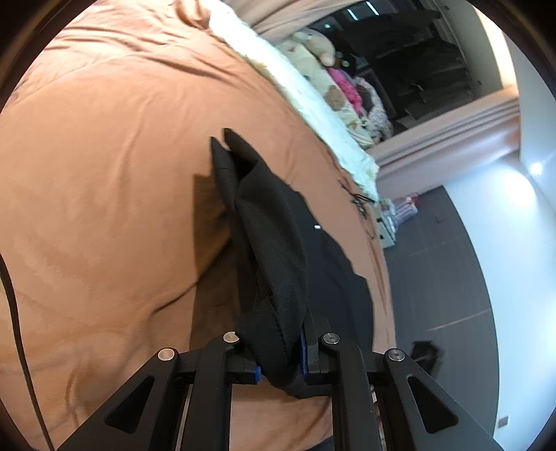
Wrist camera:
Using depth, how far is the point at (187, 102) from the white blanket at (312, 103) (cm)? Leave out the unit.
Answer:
77.1
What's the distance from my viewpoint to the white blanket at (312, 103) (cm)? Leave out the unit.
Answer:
88.6
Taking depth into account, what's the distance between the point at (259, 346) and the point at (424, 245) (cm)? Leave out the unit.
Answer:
201.7
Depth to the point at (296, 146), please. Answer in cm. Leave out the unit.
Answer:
62.5
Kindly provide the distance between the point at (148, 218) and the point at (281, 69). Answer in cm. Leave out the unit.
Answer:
95.6
